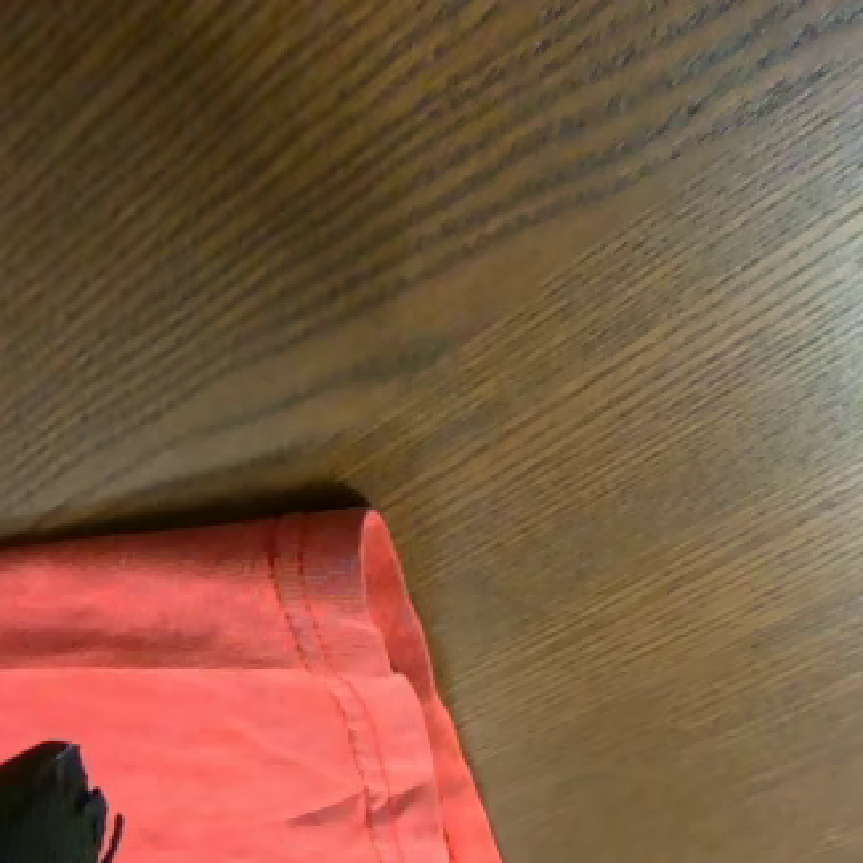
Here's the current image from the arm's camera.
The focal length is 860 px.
With respect to the gripper, is the wrinkled cloth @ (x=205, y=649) located on the left or on the right? -> left
What is the projected distance from the fingertips to the wrinkled cloth along the approach direction, in inches? A rough figure will do. Spell it out. -> four inches
